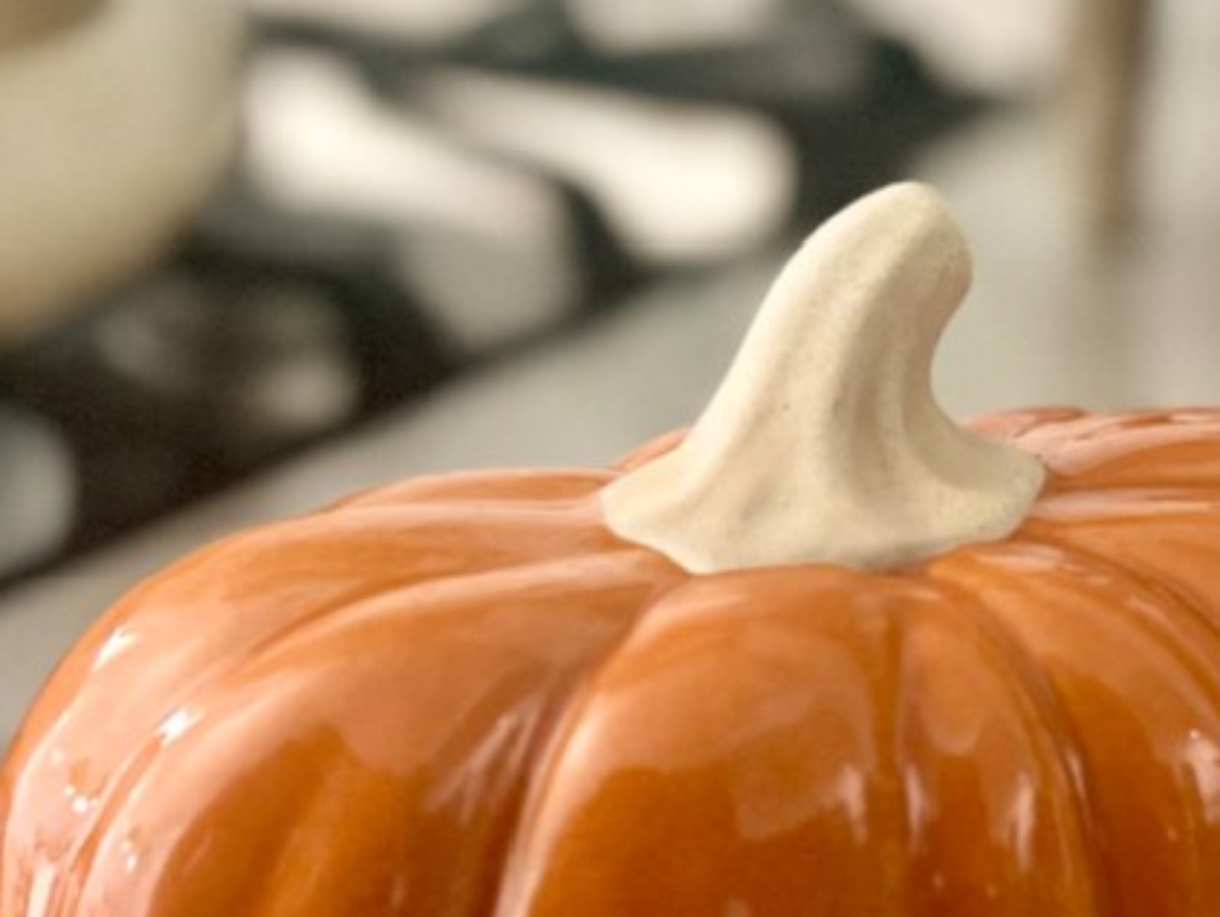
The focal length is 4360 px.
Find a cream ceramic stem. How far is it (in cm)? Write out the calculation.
Pixel: (836, 415)
Endpoints: (718, 571), (967, 244)
Size in pixels = √((967 - 718)² + (571 - 244)²) = 411 px
Actual size ≈ 4.5 cm
Depth = focal length × actual size / size in pixels = 4360 × 4.5 / 411 = 47.7 cm
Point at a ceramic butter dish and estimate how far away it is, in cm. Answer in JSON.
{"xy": [808, 875], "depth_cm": 44.4}
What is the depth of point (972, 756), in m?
0.451
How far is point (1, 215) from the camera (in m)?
0.703
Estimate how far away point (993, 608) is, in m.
0.464
